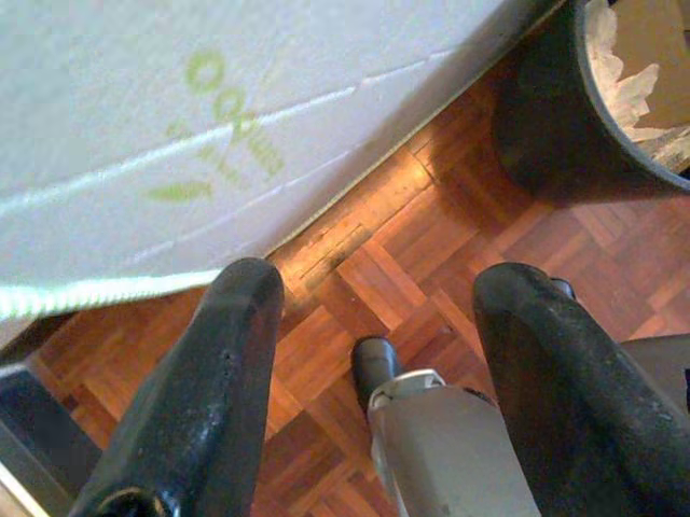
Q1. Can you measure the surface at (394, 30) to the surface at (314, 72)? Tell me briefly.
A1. The surface at (394, 30) and the surface at (314, 72) are 2.7 inches apart.

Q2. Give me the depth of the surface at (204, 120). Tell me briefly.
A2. The depth of the surface at (204, 120) is 7.8 inches.

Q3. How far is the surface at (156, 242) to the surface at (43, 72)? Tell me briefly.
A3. Between the surface at (156, 242) and the surface at (43, 72), the distance is 6.6 inches.

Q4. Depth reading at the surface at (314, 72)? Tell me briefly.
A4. Relative to the camera, the surface at (314, 72) sits at a depth of 9.5 inches.

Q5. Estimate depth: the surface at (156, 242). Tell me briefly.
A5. The estimated depth of the surface at (156, 242) from the camera is 11.0 inches.

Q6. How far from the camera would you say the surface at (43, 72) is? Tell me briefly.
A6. The camera sees the surface at (43, 72) at a depth of 4.8 inches.

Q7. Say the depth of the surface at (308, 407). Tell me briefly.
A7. The camera sees the surface at (308, 407) at a depth of 25.3 inches.

